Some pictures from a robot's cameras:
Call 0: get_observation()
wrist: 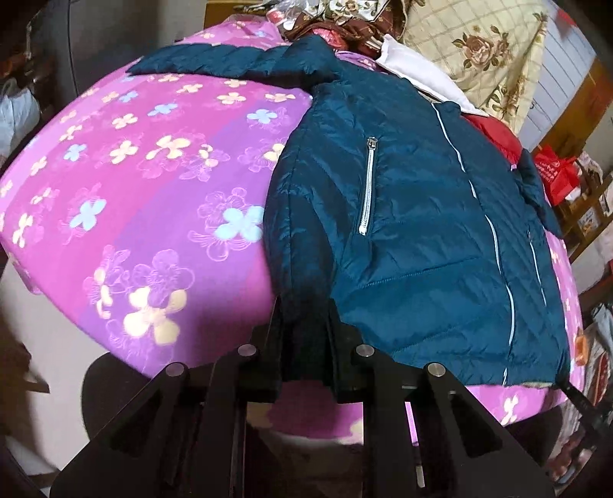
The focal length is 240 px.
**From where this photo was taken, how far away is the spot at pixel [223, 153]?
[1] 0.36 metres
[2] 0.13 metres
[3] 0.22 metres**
[3] 0.22 metres

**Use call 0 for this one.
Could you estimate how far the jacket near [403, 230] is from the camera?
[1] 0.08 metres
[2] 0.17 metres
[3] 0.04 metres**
[2] 0.17 metres

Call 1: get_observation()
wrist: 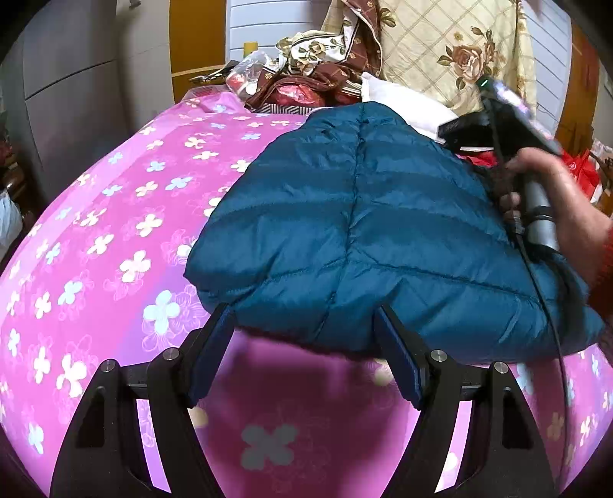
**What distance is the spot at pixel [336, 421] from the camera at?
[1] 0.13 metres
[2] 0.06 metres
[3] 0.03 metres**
[1] 0.13 metres

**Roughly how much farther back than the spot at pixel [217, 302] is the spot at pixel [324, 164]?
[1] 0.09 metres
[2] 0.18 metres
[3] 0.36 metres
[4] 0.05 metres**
[4] 0.05 metres

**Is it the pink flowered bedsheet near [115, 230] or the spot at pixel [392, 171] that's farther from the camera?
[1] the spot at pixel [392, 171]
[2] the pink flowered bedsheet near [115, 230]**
[2] the pink flowered bedsheet near [115, 230]

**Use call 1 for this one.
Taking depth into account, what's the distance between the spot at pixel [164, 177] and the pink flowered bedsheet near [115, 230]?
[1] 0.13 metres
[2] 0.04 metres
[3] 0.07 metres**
[1] 0.13 metres

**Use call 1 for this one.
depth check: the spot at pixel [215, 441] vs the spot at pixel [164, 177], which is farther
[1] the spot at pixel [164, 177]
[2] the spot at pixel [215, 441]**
[1] the spot at pixel [164, 177]

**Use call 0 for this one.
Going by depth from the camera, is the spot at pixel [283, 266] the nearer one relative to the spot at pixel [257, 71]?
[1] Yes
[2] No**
[1] Yes

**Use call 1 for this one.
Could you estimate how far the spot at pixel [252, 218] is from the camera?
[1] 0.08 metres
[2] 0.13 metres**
[2] 0.13 metres

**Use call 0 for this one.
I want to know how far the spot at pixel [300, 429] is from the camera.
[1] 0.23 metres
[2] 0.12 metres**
[2] 0.12 metres

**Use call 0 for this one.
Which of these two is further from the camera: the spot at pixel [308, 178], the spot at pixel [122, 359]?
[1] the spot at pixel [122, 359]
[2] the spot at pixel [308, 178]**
[2] the spot at pixel [308, 178]

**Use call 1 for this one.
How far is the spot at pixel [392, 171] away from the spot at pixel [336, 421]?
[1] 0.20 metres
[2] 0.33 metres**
[1] 0.20 metres

